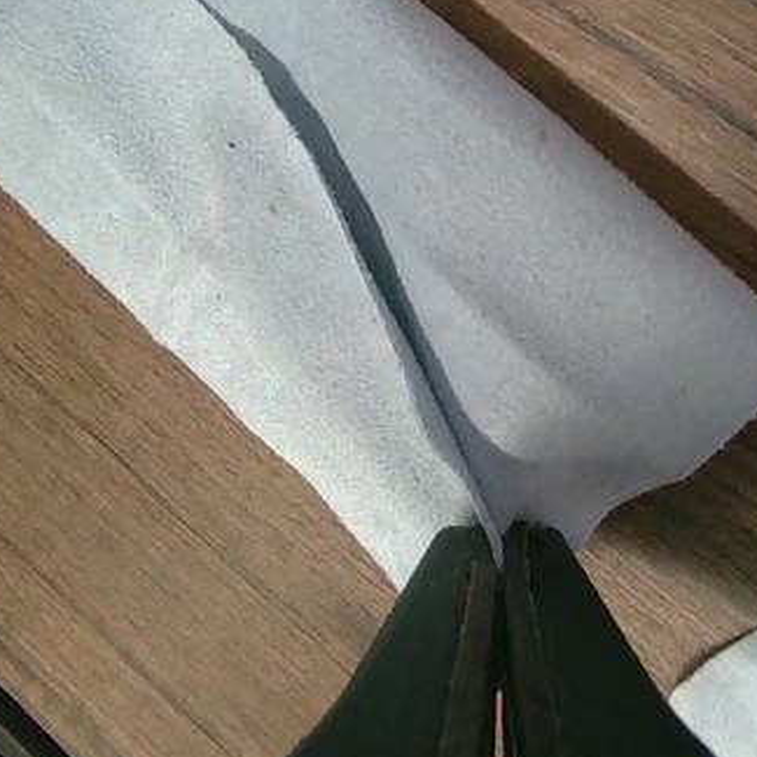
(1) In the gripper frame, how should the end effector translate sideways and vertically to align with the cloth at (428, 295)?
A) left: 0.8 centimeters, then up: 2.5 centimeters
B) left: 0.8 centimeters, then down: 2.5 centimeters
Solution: A
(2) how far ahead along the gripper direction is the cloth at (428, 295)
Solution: 1.5 centimeters
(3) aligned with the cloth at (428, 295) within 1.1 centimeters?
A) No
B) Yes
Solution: A
